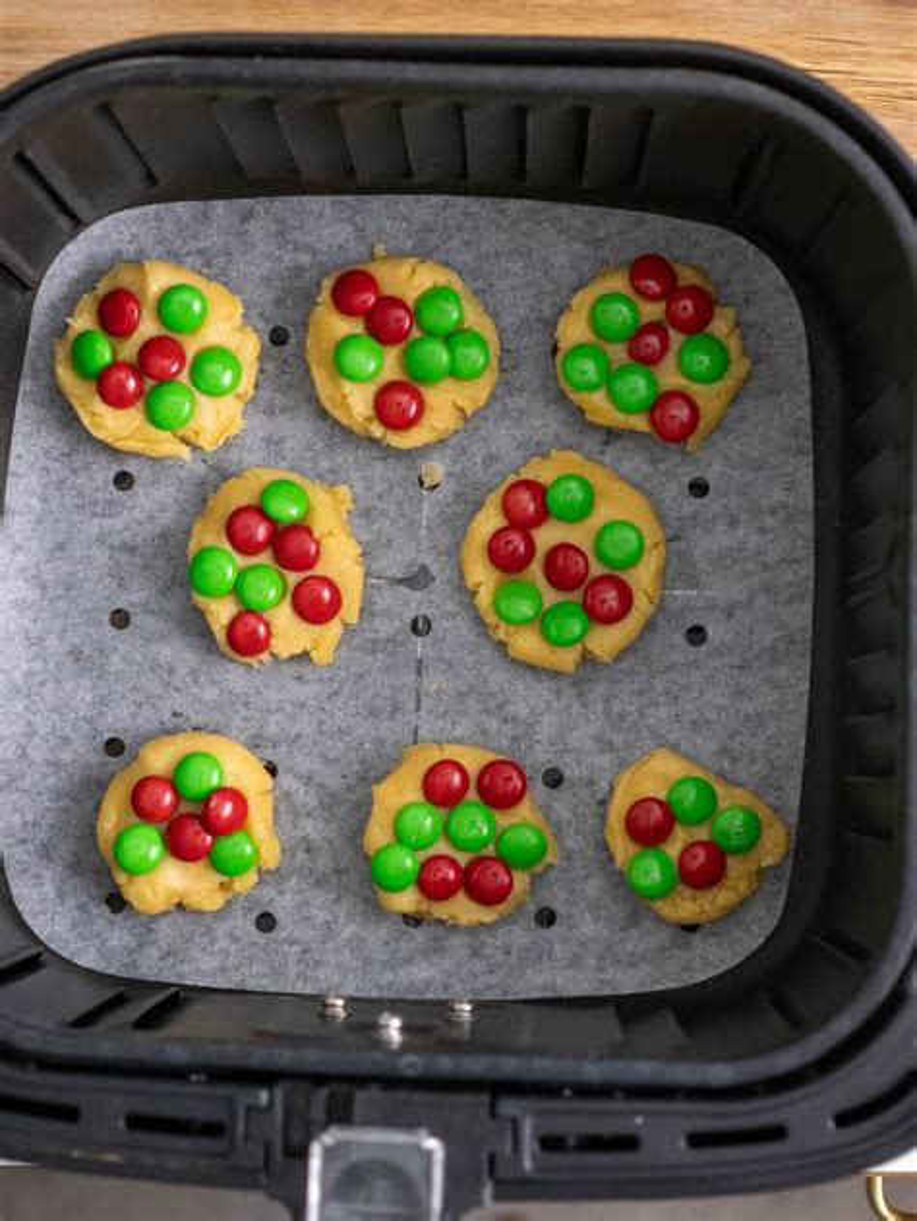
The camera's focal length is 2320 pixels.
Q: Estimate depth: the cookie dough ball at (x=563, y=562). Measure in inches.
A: 23.8 inches
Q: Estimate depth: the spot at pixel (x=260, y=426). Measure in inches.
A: 24.4 inches
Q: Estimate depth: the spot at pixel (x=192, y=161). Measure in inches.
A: 23.9 inches
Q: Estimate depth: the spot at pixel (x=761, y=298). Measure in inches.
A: 24.1 inches
